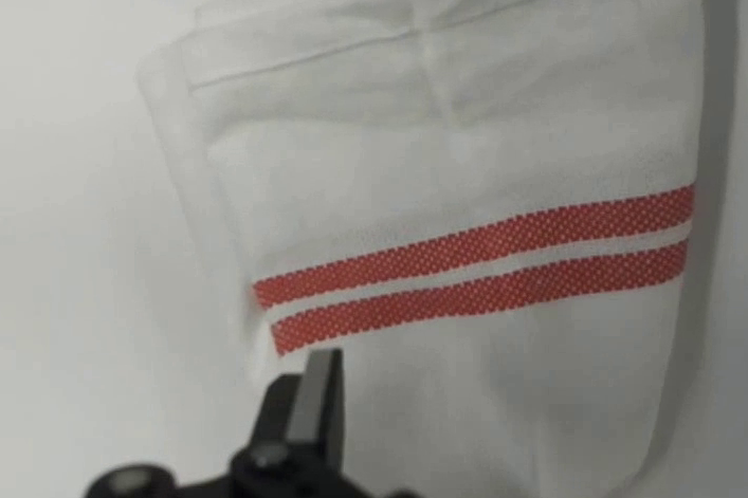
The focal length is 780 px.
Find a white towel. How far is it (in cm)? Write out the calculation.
Position in the image: (426, 105)
Edges: (192, 229), (688, 229)
Apparent size = 688 - 192 = 496 px
Physical size: about 14.0 cm
Depth = focal length * physical size / apparent size = 780 * 14.0 / 496 = 22.0 cm
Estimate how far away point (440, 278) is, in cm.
21.0
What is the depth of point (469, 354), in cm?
21.1
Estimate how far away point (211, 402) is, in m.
0.26
